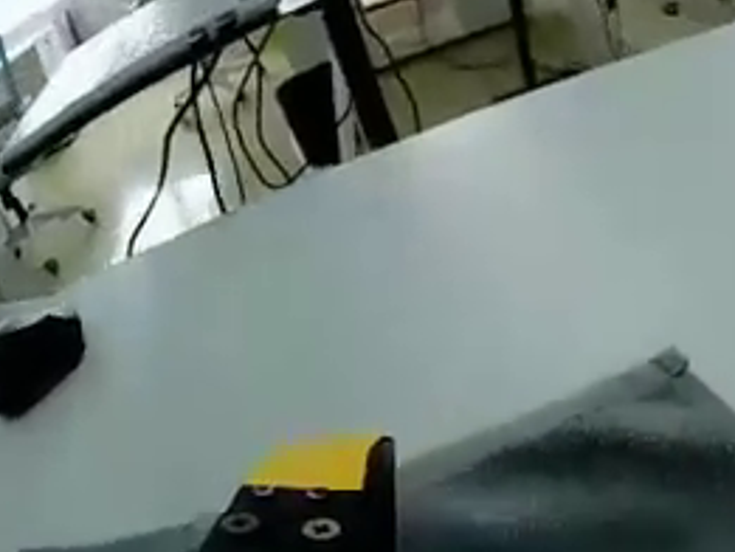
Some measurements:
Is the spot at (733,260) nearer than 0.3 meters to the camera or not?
yes
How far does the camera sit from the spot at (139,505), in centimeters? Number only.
26.5
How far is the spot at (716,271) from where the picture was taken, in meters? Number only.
0.234
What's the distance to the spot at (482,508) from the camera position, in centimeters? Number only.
20.2
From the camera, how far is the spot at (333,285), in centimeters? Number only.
33.1
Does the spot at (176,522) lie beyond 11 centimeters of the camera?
yes
